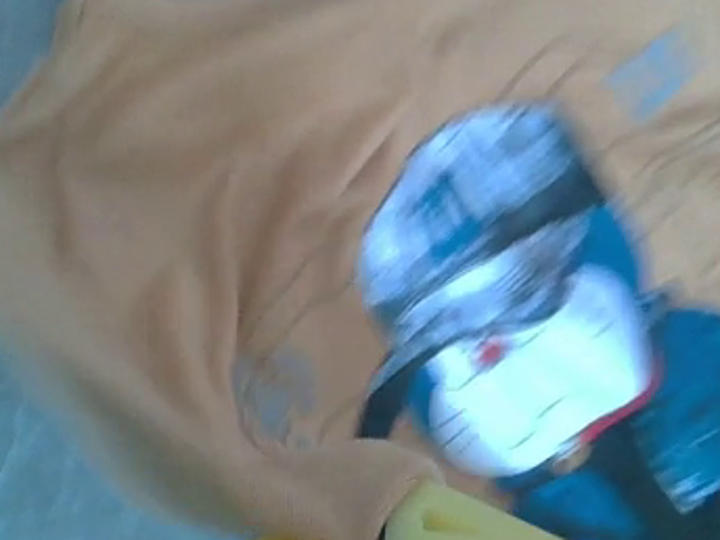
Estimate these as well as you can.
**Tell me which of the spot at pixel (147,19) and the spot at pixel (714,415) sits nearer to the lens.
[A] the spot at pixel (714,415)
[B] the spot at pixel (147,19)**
B

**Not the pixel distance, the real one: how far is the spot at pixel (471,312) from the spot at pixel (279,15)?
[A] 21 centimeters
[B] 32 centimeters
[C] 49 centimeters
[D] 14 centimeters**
D

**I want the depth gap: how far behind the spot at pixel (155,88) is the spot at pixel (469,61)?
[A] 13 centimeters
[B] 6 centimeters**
B

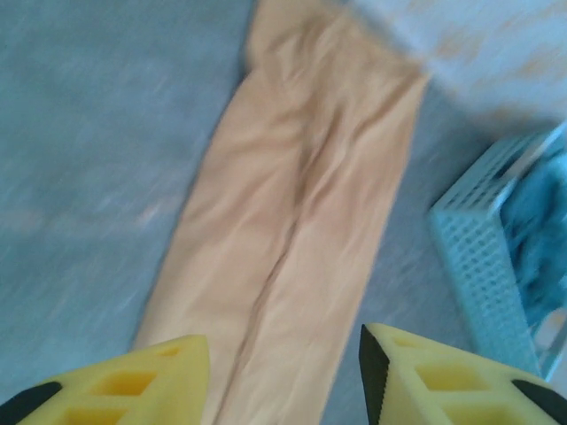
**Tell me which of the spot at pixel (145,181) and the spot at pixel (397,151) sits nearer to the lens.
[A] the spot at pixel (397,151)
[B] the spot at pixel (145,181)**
B

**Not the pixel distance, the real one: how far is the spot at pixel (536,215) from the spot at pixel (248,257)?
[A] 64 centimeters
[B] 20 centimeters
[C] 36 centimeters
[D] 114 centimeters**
C

